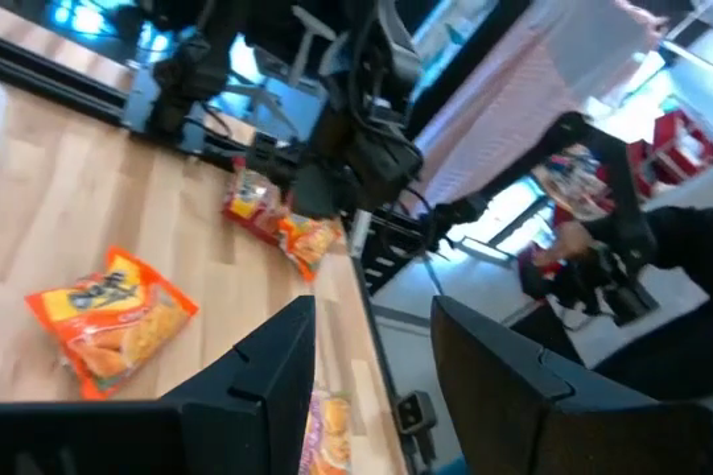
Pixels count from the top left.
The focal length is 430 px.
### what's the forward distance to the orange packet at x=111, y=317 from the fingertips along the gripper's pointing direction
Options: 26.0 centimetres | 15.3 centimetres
26.0 centimetres

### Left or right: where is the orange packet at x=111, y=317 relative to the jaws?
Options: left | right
left

